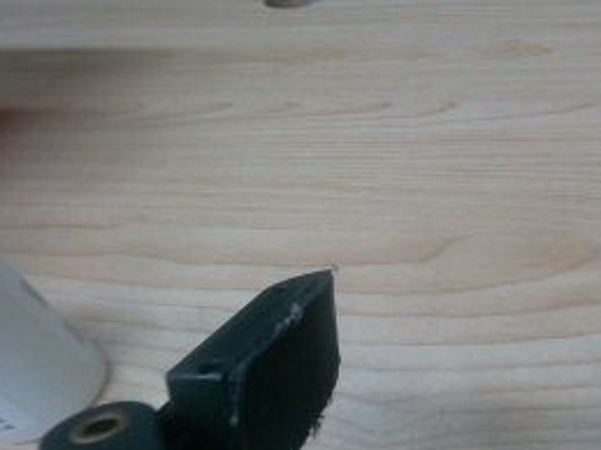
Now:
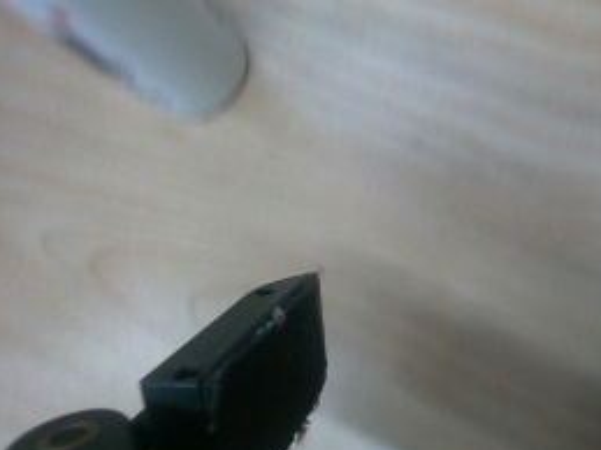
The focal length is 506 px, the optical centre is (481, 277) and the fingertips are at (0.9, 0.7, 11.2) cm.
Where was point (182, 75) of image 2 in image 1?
[36, 390]
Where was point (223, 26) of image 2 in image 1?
[86, 348]
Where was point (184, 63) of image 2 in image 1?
[39, 379]
